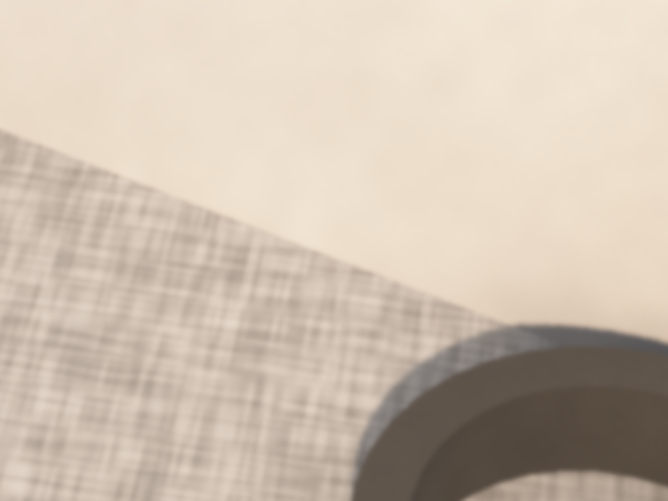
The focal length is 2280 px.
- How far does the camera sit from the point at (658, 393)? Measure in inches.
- 16.6 in.
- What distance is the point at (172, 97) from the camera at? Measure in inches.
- 18.5 in.
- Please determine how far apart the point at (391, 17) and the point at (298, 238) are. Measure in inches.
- 2.6 in.
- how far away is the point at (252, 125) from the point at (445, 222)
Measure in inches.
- 1.7 in.
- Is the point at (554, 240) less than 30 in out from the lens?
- Yes.
